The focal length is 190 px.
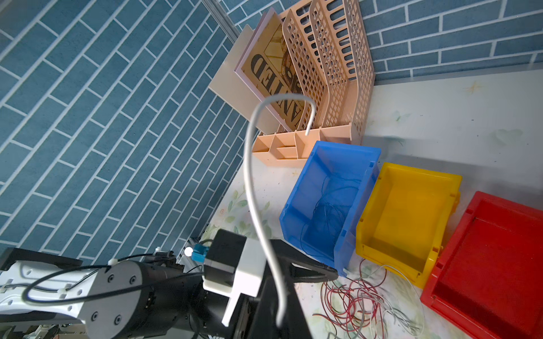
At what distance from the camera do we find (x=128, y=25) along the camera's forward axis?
531 mm

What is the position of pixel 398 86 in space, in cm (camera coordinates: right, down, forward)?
(35.9, -23.9, 55.0)

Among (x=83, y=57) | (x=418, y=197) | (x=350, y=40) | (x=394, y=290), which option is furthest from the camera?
(x=83, y=57)

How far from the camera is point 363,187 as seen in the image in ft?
1.18

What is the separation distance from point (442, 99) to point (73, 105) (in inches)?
36.59

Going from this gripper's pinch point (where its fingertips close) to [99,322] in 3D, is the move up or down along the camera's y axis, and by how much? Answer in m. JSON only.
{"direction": "down", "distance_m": 0.064}

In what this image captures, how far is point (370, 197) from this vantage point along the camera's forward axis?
0.38 m

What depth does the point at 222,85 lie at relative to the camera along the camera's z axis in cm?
55.7

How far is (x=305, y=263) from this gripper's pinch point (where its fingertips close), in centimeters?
11.5

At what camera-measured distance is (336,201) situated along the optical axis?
497 mm

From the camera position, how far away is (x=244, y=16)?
2.160ft

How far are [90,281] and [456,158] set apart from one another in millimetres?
620

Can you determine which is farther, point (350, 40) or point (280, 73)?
point (280, 73)

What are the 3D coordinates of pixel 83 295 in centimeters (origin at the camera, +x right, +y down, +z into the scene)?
(-19.4, 11.4, 19.4)

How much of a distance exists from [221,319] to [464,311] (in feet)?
1.22

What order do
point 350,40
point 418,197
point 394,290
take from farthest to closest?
point 350,40, point 418,197, point 394,290

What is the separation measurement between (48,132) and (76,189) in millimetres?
147

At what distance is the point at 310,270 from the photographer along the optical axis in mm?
207

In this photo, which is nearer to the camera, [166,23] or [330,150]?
[330,150]

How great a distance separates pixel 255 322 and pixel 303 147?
0.55 meters

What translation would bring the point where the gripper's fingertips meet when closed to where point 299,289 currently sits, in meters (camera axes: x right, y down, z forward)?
(0.060, 0.201, 0.358)

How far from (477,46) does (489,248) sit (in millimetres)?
414

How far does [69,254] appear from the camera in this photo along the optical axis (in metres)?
0.55

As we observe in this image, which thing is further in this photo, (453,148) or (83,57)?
(83,57)

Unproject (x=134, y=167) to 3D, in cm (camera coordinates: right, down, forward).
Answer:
(-44.6, -2.5, 60.8)

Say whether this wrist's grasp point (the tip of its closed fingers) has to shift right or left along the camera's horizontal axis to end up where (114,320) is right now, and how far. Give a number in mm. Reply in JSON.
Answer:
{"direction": "left", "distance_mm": 130}

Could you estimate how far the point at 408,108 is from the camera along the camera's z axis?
50.3 centimetres
